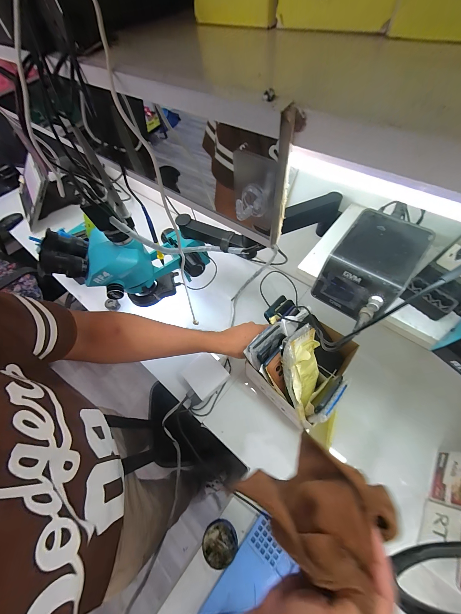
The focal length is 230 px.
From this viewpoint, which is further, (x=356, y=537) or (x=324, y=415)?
(x=324, y=415)

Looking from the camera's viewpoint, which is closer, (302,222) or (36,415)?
(36,415)

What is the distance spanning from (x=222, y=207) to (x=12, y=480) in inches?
20.26

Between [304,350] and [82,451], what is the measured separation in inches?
13.92

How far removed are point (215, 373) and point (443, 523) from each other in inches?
17.98

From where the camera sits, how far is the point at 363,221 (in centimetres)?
29.9

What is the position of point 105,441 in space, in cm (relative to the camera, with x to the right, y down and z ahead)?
(-18.9, 20.4, 34.2)

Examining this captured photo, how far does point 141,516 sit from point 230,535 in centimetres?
20.2

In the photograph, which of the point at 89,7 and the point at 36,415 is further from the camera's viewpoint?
the point at 36,415

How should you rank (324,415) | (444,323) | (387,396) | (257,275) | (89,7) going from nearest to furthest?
(89,7) < (444,323) < (324,415) < (387,396) < (257,275)

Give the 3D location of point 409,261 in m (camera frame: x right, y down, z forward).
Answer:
(0.207, -0.053, 0.262)

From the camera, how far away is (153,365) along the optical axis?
23.06 inches

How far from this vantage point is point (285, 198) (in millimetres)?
163

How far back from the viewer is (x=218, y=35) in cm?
22.4

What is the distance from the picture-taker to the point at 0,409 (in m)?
0.190

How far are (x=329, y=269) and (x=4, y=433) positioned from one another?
14.36 inches

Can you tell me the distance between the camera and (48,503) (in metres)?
0.196

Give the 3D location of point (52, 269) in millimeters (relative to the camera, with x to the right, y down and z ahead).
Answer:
(-317, -66, 402)

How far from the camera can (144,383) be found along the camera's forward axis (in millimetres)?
1353

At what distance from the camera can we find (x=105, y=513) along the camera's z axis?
11.09 inches

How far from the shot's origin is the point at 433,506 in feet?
1.300

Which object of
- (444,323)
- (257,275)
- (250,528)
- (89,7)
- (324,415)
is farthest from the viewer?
(257,275)

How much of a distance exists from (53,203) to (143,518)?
3.787 feet
